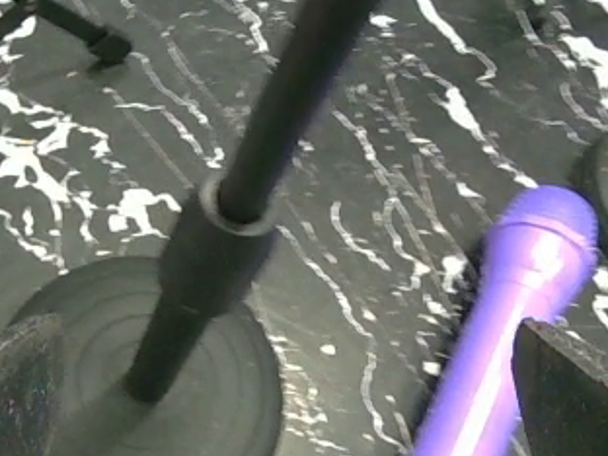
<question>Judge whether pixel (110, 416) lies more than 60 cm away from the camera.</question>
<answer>No.</answer>
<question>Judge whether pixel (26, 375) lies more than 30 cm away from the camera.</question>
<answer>No.</answer>
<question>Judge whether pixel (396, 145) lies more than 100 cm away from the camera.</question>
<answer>No.</answer>
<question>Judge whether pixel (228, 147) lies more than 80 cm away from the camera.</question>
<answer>No.</answer>
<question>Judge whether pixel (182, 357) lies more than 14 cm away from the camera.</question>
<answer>Yes.</answer>
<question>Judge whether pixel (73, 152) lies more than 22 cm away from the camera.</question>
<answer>Yes.</answer>
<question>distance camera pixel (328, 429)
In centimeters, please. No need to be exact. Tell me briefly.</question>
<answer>The camera is 31 cm from pixel (328, 429).</answer>
